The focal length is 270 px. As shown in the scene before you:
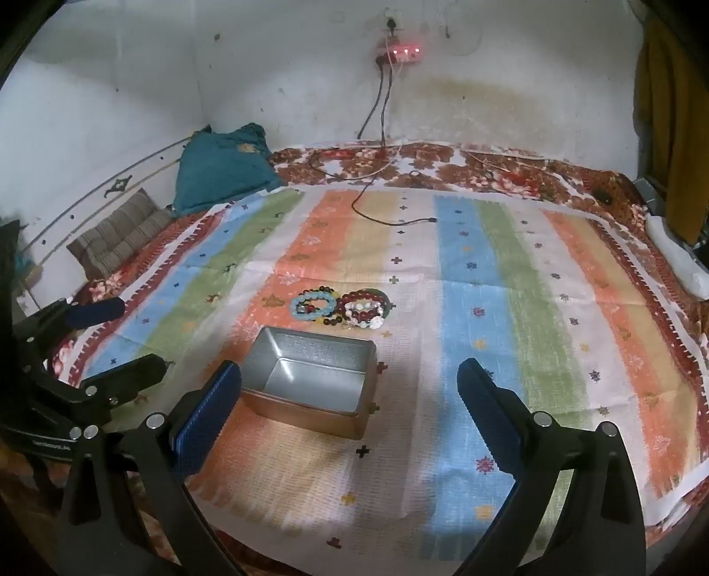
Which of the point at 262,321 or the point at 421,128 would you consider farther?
the point at 421,128

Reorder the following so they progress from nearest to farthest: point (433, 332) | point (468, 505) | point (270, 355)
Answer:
point (468, 505)
point (270, 355)
point (433, 332)

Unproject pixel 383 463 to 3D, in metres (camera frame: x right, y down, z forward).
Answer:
(0.030, 0.179, 0.240)

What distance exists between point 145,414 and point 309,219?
548 millimetres

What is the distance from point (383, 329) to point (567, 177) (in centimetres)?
96.7

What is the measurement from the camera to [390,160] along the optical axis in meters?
0.904

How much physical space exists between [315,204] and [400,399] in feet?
1.876

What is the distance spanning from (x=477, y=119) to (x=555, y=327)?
2.838 ft

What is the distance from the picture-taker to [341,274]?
486mm

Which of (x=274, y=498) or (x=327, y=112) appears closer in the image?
(x=274, y=498)

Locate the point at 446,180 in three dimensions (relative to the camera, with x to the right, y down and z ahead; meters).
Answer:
(0.296, -0.349, 0.786)

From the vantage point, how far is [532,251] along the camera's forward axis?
496mm

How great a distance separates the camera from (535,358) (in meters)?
0.312

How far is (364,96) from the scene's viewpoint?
87.4 cm

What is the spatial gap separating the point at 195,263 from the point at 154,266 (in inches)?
5.80

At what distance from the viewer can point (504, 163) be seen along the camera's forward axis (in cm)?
80.2

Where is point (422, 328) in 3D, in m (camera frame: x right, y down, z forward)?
(0.097, 0.054, 0.378)

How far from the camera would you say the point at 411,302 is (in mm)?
416

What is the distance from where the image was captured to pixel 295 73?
2.797 feet

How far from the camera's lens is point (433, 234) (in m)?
0.562

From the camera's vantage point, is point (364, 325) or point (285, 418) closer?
point (285, 418)

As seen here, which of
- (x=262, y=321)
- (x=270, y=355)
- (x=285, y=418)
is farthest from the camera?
(x=262, y=321)

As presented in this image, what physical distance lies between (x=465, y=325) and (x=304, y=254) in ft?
1.103
